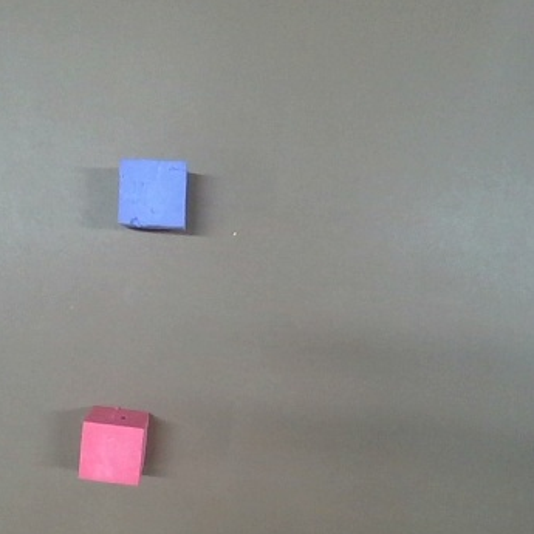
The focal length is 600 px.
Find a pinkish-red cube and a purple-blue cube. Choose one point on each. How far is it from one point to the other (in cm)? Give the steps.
Pinkish-red cube: at (116, 445), depth ≈ 58.6 cm
Purple-blue cube: at (154, 197), depth ≈ 54.8 cm
Difference across the image ≈ 23.5 cm
Depth difference = 58.6 - 54.8 = 3.8 cm
Straight-line distance = √(difference across the image² + depth difference²) = √(23.5² + 3.8²) = 23.8 cm
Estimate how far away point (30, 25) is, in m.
0.578
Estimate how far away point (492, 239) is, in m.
0.612
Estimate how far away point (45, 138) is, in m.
0.594
